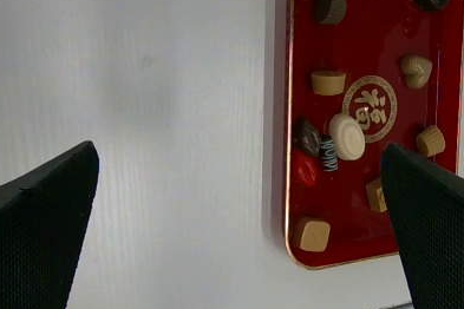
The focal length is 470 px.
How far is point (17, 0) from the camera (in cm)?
27.2
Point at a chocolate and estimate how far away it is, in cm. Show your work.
Position in the image: (347, 136)
Edge pixels: (339, 113), (355, 159)
Apparent span = √((355 − 339)² + (159 − 113)²) = 49 px
Physical span ≈ 3.8 cm
Depth = focal length × physical span / apparent span = 470 × 3.8 / 49 = 36.4 cm
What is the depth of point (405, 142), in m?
0.396
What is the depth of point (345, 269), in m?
0.384
